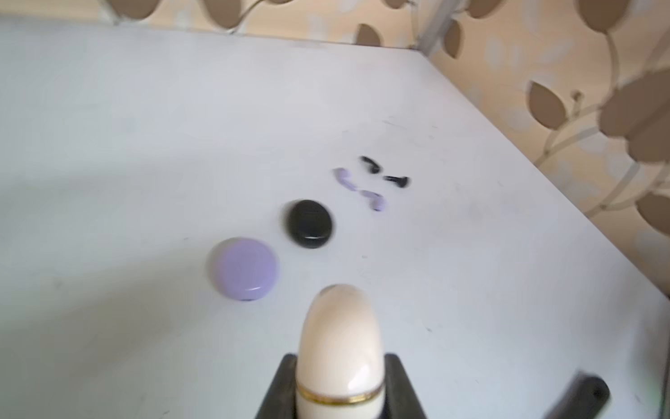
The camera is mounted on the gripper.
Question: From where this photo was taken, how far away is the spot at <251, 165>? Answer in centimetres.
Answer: About 33.5 centimetres.

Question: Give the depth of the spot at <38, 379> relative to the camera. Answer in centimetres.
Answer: About 18.2 centimetres.

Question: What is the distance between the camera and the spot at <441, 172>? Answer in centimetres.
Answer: About 46.6 centimetres.

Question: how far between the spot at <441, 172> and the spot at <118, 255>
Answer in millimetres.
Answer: About 414 millimetres.

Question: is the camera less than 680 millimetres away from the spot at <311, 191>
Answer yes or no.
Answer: Yes.

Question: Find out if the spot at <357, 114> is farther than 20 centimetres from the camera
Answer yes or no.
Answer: Yes.

